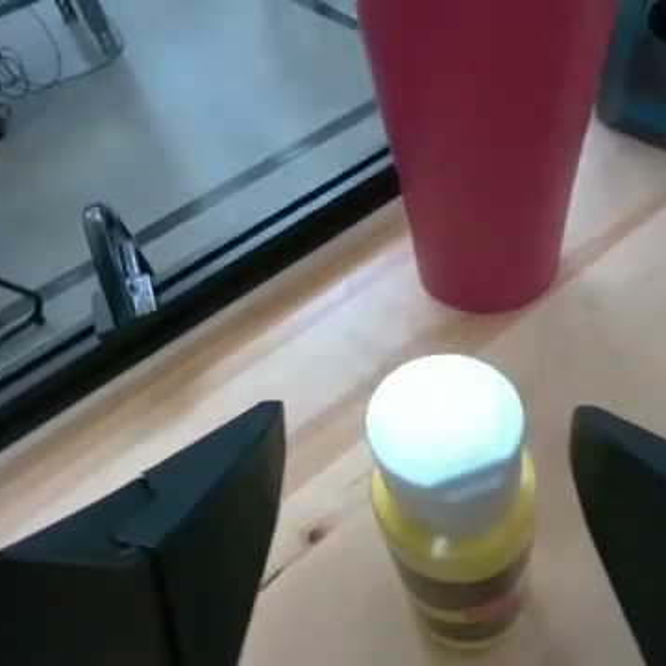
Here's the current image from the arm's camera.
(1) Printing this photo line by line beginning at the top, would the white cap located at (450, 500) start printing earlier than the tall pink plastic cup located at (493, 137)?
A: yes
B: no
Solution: B
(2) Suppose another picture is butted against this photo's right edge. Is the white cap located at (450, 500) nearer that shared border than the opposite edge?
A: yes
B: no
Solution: A
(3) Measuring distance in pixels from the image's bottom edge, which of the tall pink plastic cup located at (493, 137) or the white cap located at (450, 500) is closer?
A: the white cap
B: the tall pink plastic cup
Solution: A
